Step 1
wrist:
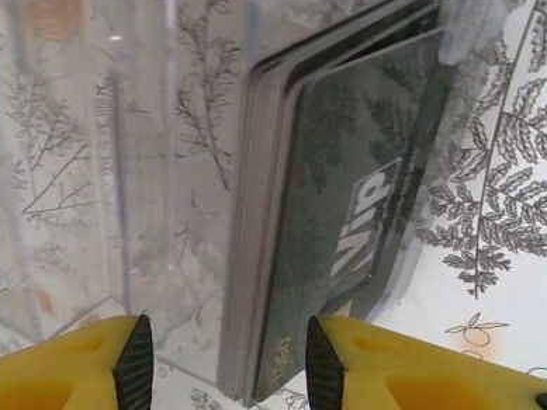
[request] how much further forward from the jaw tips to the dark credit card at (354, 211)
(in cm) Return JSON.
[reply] {"estimate_cm": 2.3}
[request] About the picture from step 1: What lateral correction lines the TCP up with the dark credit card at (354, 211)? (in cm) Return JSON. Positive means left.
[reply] {"left_cm": -2.5}
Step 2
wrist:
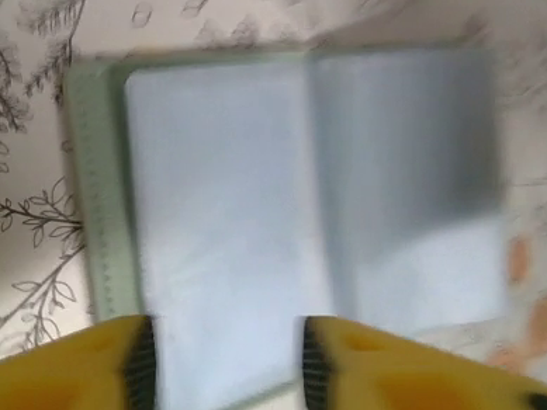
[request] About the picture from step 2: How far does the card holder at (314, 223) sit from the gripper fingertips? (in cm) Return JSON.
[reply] {"estimate_cm": 8.5}
